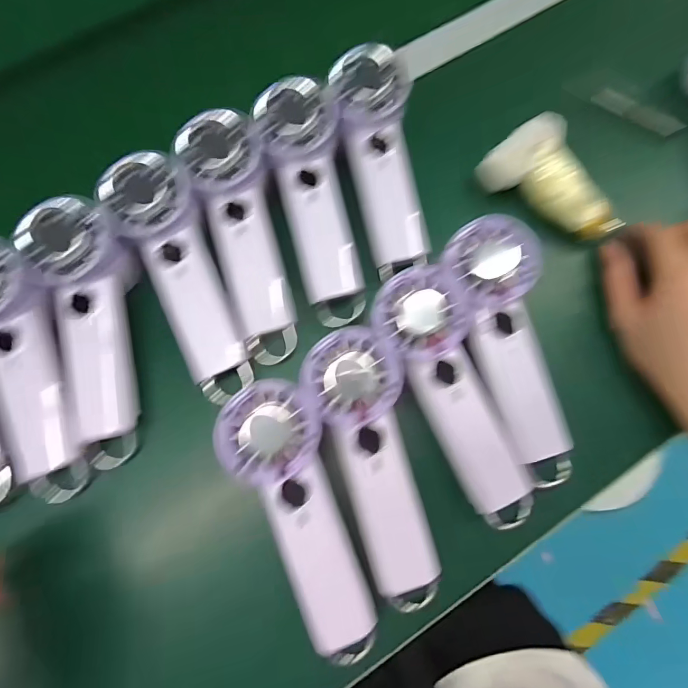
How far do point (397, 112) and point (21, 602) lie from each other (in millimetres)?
493

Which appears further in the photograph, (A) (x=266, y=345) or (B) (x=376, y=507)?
(A) (x=266, y=345)

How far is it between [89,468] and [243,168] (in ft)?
0.849

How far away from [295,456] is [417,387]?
0.324 ft

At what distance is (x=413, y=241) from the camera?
330 mm

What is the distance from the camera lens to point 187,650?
1.094 feet

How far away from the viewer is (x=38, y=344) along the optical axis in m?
0.298

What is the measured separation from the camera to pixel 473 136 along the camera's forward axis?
70.5 cm

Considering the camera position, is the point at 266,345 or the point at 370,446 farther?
the point at 266,345

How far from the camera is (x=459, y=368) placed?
0.283m

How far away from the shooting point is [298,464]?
0.831 ft

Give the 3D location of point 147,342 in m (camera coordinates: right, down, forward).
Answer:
(-0.175, -0.002, 0.354)

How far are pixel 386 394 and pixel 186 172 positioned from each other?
0.224 metres

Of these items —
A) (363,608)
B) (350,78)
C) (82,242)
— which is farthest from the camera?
(350,78)

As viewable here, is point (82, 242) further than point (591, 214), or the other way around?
point (591, 214)

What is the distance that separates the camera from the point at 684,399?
0.294 metres

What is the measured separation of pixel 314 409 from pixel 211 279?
137 mm

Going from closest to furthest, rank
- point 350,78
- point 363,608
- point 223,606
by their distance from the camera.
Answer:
1. point 363,608
2. point 350,78
3. point 223,606

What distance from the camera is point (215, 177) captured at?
12.11 inches

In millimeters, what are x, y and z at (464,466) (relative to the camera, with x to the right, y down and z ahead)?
(85, 87, 281)

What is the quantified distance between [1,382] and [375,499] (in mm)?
285

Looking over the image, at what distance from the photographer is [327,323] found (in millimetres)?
321

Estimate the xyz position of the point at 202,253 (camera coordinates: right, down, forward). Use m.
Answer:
(-0.112, -0.071, 0.314)
